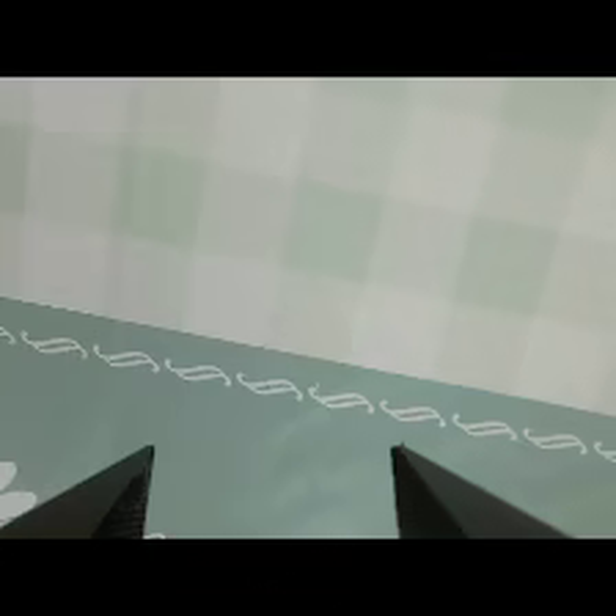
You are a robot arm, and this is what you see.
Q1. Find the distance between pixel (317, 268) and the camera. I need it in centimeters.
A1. I'd say 28.8cm.

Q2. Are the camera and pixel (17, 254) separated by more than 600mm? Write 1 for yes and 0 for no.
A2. 0

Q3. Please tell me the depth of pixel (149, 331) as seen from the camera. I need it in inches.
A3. Looks like 11.8in.

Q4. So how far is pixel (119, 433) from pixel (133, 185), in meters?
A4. Approximately 0.121m.

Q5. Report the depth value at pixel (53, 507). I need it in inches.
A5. I'd say 5.7in.

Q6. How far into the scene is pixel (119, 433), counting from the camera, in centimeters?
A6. About 31.6cm.

